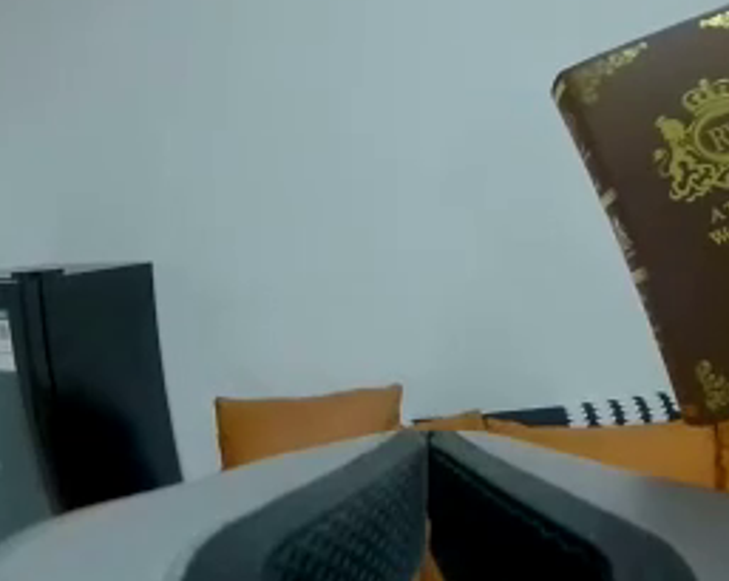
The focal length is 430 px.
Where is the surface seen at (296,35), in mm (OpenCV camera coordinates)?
(-167, -572, 866)

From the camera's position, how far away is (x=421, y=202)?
0.900 metres

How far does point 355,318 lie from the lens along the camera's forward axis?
960 millimetres

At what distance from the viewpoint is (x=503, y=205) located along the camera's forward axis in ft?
2.884

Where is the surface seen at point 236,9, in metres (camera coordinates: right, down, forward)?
(-0.318, -0.648, 0.868)

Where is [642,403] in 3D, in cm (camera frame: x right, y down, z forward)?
(63.6, 28.4, 87.4)

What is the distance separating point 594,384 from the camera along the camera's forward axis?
36.36 inches

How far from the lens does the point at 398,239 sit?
919mm

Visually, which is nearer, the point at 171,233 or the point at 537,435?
the point at 537,435

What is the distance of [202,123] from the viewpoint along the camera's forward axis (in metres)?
0.922

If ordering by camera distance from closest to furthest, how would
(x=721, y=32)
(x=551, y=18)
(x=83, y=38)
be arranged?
(x=721, y=32) < (x=551, y=18) < (x=83, y=38)

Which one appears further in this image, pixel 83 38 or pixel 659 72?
pixel 83 38

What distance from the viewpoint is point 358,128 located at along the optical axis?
0.888 meters

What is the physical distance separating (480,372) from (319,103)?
0.706 metres

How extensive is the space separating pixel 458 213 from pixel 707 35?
717 mm

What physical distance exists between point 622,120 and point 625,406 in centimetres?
89.5

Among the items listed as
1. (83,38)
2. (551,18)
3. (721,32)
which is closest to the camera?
(721,32)

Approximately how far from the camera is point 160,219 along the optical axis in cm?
97.2

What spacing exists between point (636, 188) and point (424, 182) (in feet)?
2.341

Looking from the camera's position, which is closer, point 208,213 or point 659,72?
point 659,72

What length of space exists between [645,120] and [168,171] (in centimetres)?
99.2

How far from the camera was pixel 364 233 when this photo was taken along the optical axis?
0.926 meters

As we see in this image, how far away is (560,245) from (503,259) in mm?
133
